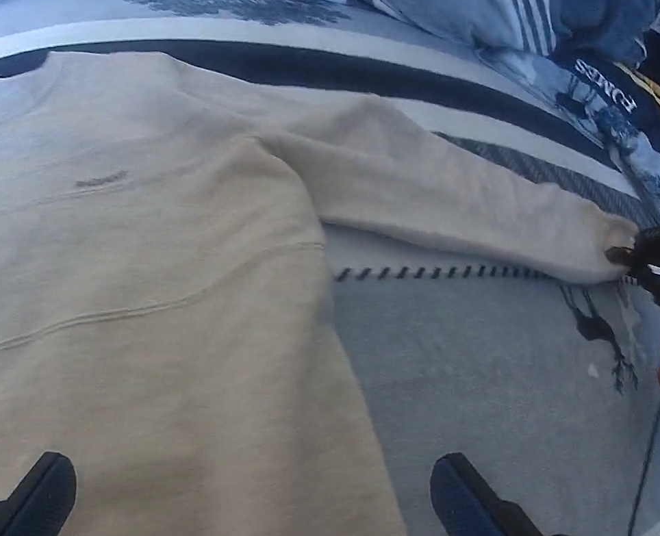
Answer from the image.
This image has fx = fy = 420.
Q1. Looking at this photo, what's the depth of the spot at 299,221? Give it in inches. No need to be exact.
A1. 10 inches

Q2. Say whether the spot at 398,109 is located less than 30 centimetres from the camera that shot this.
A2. no

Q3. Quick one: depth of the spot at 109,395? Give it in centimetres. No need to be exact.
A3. 17 centimetres

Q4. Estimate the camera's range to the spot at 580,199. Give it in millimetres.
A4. 444 millimetres

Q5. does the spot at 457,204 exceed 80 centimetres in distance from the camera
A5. no

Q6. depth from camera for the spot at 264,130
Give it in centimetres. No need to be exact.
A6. 31 centimetres

